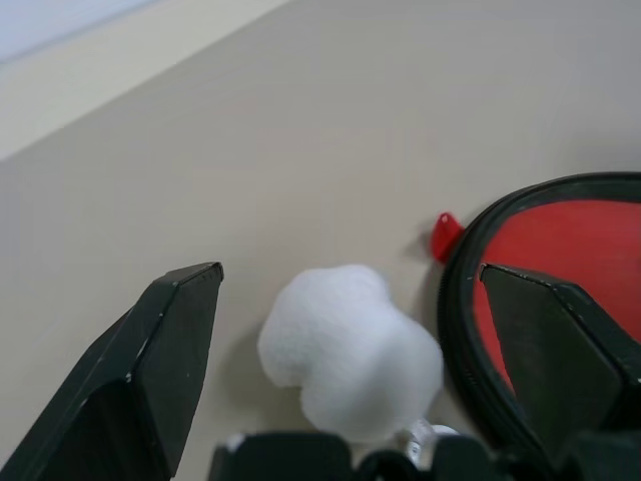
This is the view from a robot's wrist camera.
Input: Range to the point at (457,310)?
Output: 17 centimetres
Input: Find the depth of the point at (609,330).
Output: 7 centimetres
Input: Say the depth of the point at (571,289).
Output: 8 centimetres
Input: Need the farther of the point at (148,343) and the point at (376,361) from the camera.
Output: the point at (376,361)
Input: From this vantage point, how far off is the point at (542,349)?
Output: 8 centimetres
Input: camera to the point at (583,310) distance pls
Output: 7 centimetres
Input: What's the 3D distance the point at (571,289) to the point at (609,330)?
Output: 1 centimetre
